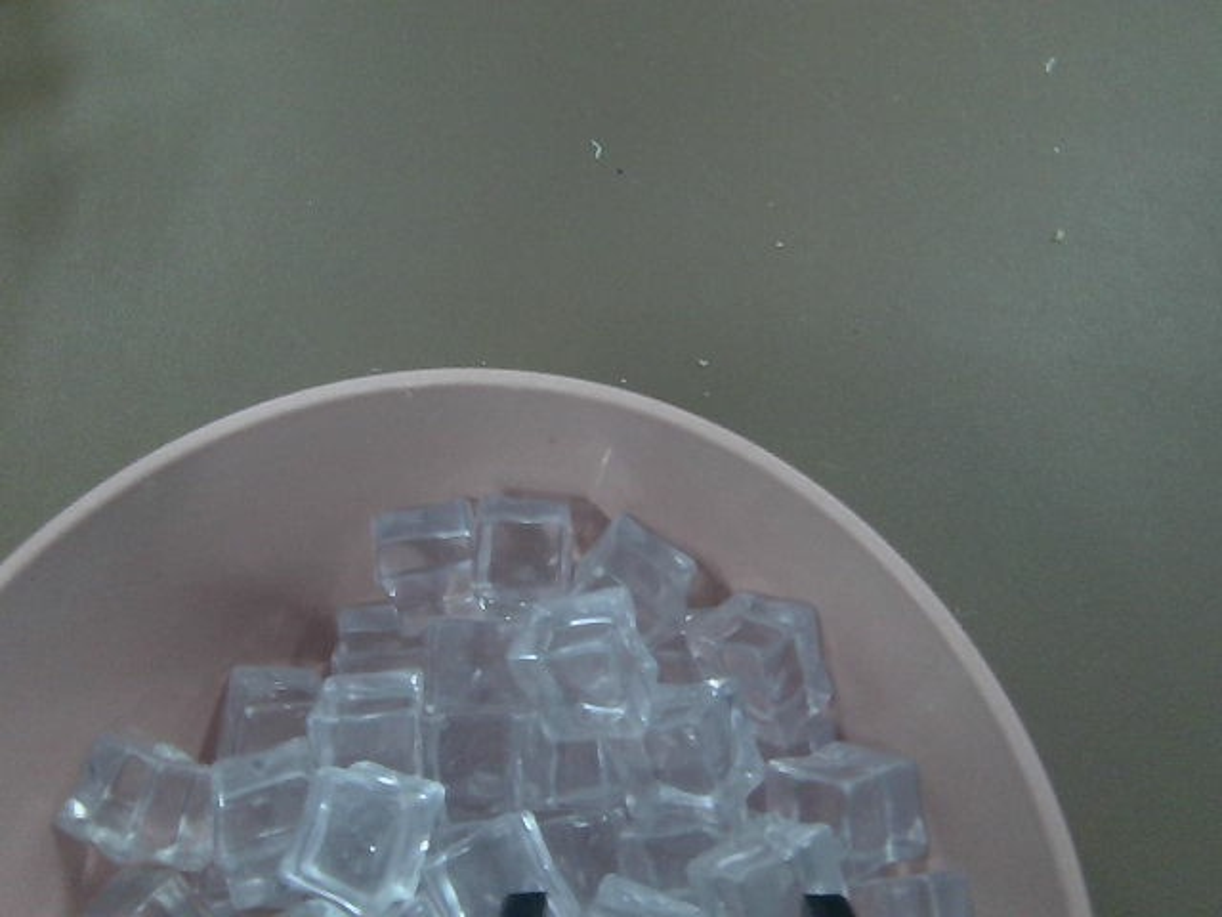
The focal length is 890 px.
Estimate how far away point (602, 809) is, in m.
0.176
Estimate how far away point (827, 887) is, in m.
0.161
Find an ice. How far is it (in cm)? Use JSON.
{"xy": [854, 788], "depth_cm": 16.6}
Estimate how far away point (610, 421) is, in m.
0.169
